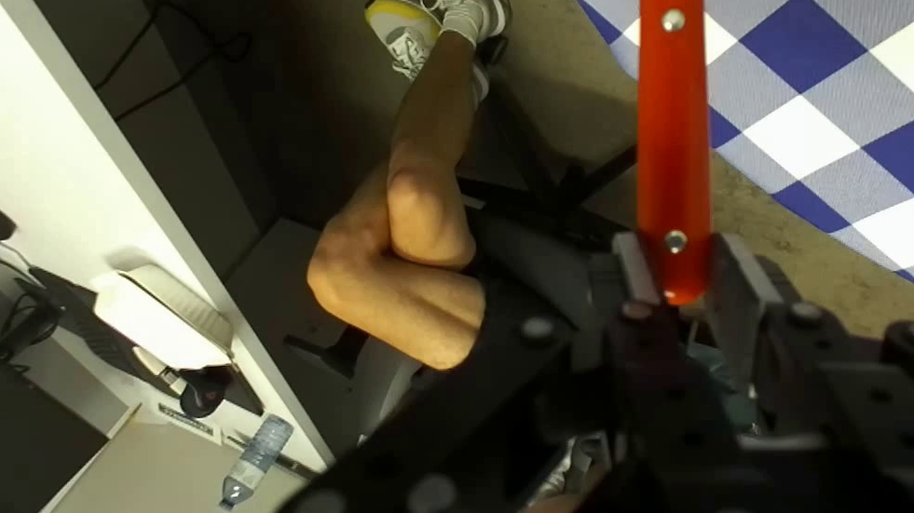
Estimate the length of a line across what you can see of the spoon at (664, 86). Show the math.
True size ≈ 1.6 cm
Edges: (639, 87), (707, 86)
Size in the image = √((707 − 639)² + (87 − 86)²) = 68 px
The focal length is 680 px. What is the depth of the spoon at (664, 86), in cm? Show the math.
Depth = focal length × true size / size in the image = 680 × 1.6 / 68 = 16.0 cm
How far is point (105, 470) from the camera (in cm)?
196.3
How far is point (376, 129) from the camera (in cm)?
190.4
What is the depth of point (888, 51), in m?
0.313
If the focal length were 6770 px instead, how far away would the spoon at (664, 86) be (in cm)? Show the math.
Depth = focal length × true size / size in the image = 6770 × 1.6 / 68 = 159.3 cm
